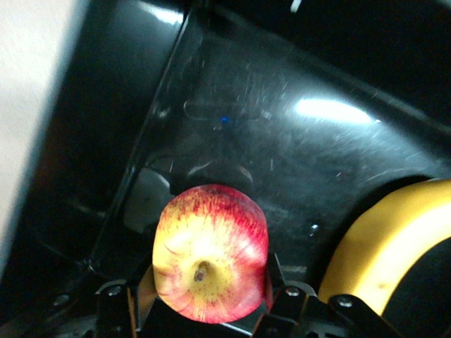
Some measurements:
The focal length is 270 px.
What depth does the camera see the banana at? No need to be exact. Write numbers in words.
eighteen centimetres

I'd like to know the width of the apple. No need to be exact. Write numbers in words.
six centimetres

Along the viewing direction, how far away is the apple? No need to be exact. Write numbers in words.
fourteen centimetres

